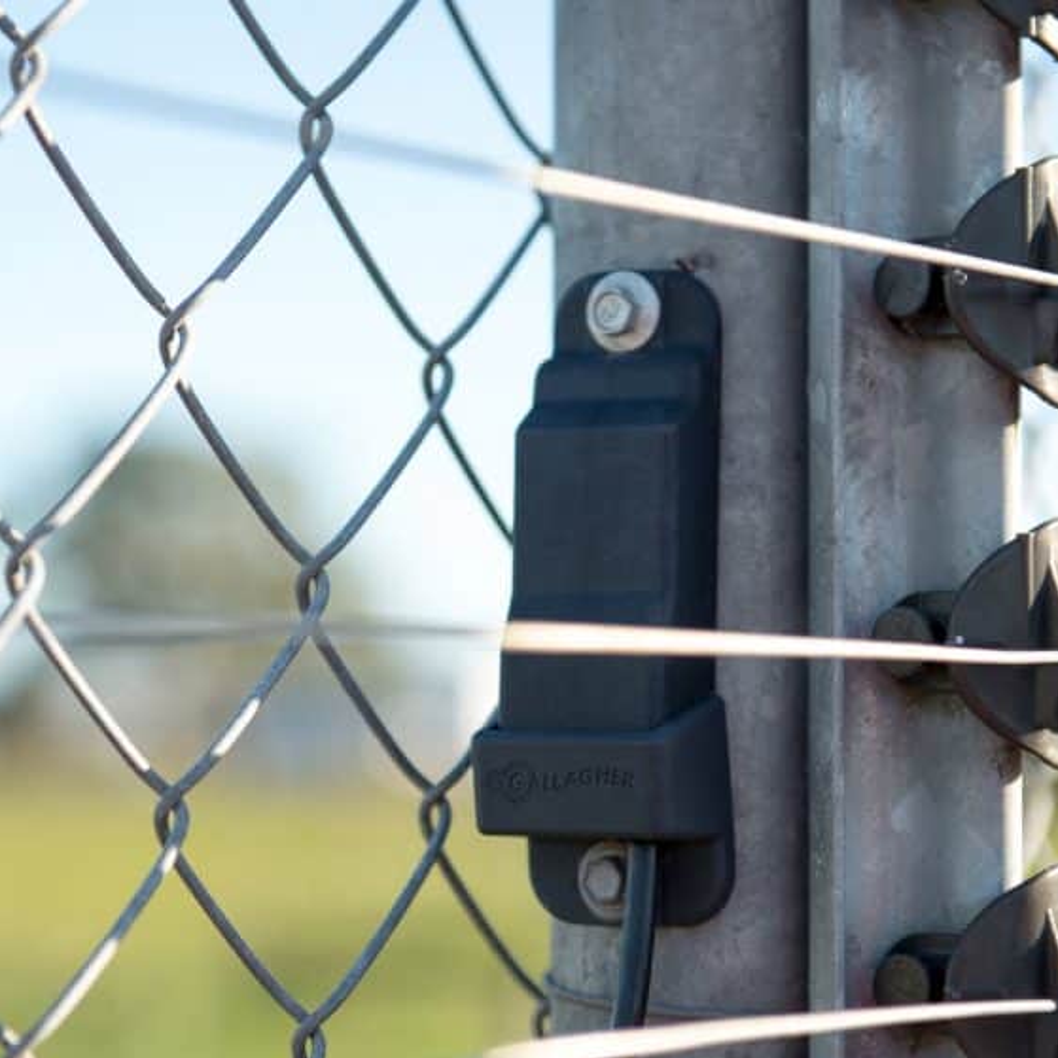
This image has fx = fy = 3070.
In the real scene, the gallagher logo near column 553, row 780 and the black plastic housing near column 616, row 572 are separated by 35mm, point to point.
In camera coordinates, the black plastic housing has a depth of 498mm.
The vector from point column 809, row 491 to the fence wire anchor near column 1049, row 969 has a length of 91mm.
Point column 653, row 494 sits 496mm from the camera.
distance from point column 653, row 494 to point column 581, row 608 is roughly 22mm
